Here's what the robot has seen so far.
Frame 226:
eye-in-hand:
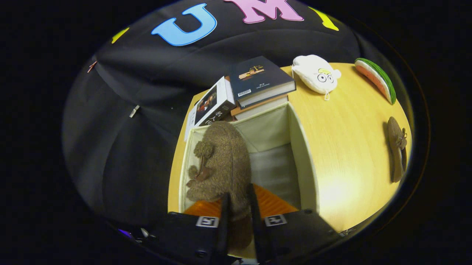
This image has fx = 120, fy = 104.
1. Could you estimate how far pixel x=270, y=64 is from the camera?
~33.9 centimetres.
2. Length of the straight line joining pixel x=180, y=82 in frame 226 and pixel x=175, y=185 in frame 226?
~65.6 centimetres.
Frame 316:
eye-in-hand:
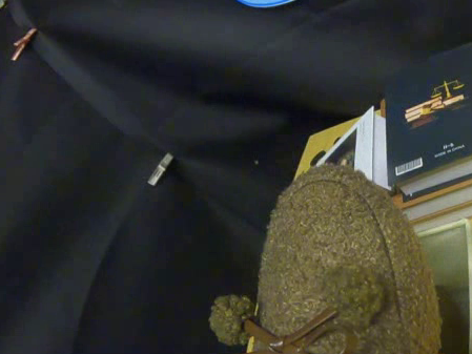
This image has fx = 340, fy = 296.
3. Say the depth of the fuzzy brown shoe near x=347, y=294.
~10.8 centimetres.
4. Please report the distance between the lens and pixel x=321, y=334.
~10.7 centimetres.
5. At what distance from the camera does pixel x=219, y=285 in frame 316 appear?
~103.6 centimetres.
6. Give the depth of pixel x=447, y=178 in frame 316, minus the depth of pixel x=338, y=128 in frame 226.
6.7 centimetres.
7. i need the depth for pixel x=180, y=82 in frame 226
~60.8 centimetres.
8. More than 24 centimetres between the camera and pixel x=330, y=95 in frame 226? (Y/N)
Y.
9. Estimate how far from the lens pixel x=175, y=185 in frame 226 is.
~41.3 centimetres.
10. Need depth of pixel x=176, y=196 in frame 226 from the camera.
~38.4 centimetres.
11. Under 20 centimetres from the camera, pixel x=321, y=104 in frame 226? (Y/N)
N.
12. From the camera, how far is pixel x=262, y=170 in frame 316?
~107.5 centimetres.
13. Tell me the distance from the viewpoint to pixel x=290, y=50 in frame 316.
~73.0 centimetres.
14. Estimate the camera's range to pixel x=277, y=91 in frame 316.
~82.9 centimetres.
